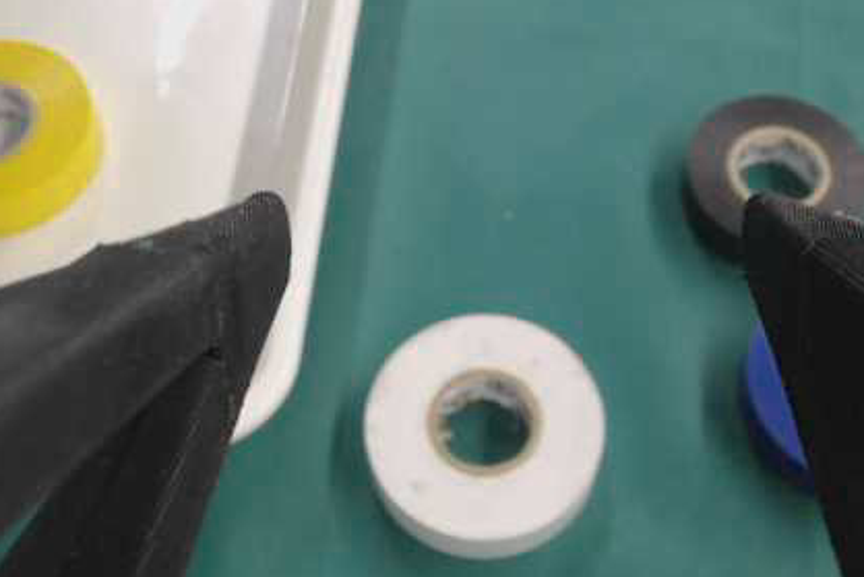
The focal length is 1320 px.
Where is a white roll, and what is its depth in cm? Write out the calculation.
Pixel: (472, 509)
Edges: (484, 315), (484, 557)
Size in pixels = 557 - 315 = 242 px
True size ≈ 7.8 cm
Distance from the camera = focal length × true size / size in pixels = 1320 × 7.8 / 242 = 42.5 cm
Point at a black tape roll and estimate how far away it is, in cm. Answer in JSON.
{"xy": [753, 131], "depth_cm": 48.1}
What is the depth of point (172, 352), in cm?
12.8
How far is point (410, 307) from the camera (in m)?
0.456
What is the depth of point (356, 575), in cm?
40.5
